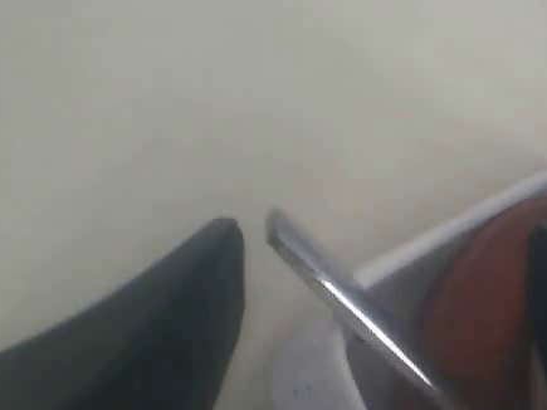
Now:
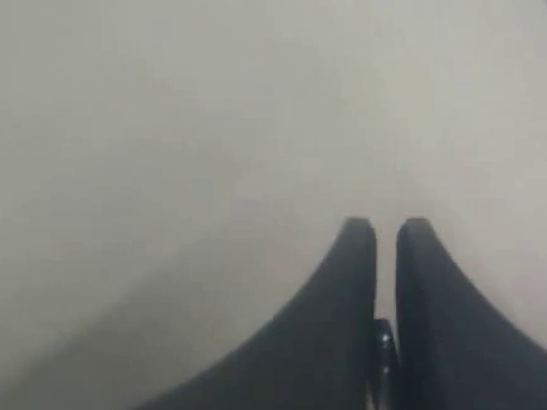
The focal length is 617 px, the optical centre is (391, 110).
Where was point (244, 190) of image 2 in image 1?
[247, 146]
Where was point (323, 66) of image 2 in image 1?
[280, 12]
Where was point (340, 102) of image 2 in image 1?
[308, 38]
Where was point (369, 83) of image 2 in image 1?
[330, 10]
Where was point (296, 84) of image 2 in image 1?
[260, 39]
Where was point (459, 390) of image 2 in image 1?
on the gripper
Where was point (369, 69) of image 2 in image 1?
out of view
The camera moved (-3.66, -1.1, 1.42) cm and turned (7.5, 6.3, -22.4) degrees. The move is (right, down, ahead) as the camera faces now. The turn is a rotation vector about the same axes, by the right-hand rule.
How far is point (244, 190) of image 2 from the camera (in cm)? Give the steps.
In image 1: (247, 146)
Lens distortion: small
Corrected for the turn = (247, 146) rotated by (-7.5, -6.3, 22.4) degrees = (154, 155)
Shift in x = 154 - 244 = -90 px
Pixels from centre = 154 - 391 = -237 px
Depth = (focal length × move right - pixels from centre × move ahead) / shift = (617 × (-3.66) - (-237) × 1.42) / (-90) = (-2258.22 - (-336.54)) / (-90) = -1921.68 / (-90) = 21.4 cm
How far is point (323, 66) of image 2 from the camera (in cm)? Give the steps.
In image 1: (280, 12)
Lens distortion: small
Corrected for the turn = (280, 12) rotated by (-7.5, -6.3, 22.4) degrees = (243, 42)
Shift in x = 243 - 323 = -80 px
Pixels from centre = 243 - 391 = -148 px
Depth = (focal length × move right - pixels from centre × move ahead) / shift = (617 × (-3.66) - (-148) × 1.42) / (-80) = (-2258.22 - (-210.16)) / (-80) = -2048.06 / (-80) = 25.6 cm
